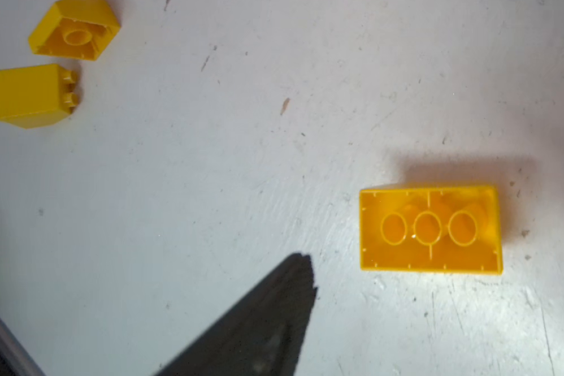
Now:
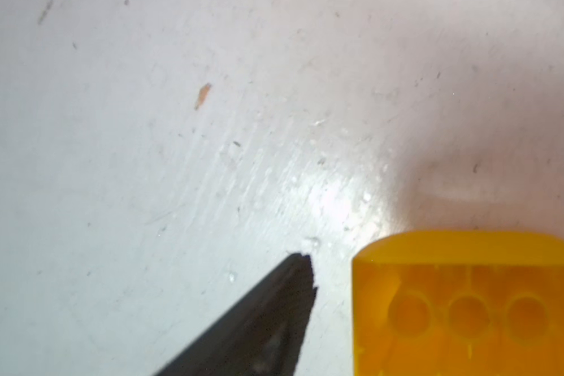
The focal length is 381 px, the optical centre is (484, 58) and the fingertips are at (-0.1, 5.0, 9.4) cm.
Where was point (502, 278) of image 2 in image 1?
[447, 201]
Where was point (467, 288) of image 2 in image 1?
[427, 209]
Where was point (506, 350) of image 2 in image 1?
[450, 248]
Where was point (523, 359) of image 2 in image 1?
[460, 253]
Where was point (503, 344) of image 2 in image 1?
[448, 244]
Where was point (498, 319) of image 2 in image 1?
[445, 228]
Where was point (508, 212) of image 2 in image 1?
[465, 170]
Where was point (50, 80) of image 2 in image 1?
[205, 103]
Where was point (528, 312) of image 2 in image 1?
[463, 223]
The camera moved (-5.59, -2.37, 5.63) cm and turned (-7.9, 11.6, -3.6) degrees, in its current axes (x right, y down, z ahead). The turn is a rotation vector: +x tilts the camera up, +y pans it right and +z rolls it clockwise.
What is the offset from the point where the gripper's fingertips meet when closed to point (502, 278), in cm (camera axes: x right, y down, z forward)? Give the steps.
Match in image 1: (447, 201)
Lens distortion: small
Corrected for the turn = (447, 201) rotated by (7.9, -11.6, 3.6) degrees = (362, 143)
Parallax in x = 362 - 502 = -140 px
Pixels from centre = 362 - 484 = -122 px
Depth = (focal length * move right - pixels from centre * move ahead) / parallax = (381 * (-5.59) - (-122) * 5.63) / (-140) = (-2129.79 - (-686.86)) / (-140) = -1442.93 / (-140) = 10.3 cm
Right of the camera ≈ 0.5 cm
Down from the camera ≈ 5.6 cm
Offset = (right, down, depth) - fingertips = (0.5, 5.6, 10.3) - (-0.1, 5.0, 9.4) = (0.6, 0.6, 0.9) cm
Would the fingertips close on that exact spot? maybe
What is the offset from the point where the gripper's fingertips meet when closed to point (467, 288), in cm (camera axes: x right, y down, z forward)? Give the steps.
Match in image 1: (427, 209)
Lens distortion: small
Corrected for the turn = (427, 209) rotated by (7.9, -11.6, 3.6) degrees = (341, 151)
Parallax in y = 151 - 288 = -137 px
Pixels from centre = 151 - 58 = 93 px
Depth = (focal length * move down - pixels from centre * move ahead) / parallax = (381 * (-2.37) - 93 * 5.63) / (-137) = (-902.97 - 523.59) / (-137) = -1426.56 / (-137) = 10.4 cm
Right of the camera ≈ -0.5 cm
Down from the camera ≈ 5.9 cm
Offset = (right, down, depth) - fingertips = (-0.5, 5.9, 10.4) - (-0.1, 5.0, 9.4) = (-0.4, 0.9, 1.0) cm
Would the fingertips close on that exact spot? maybe
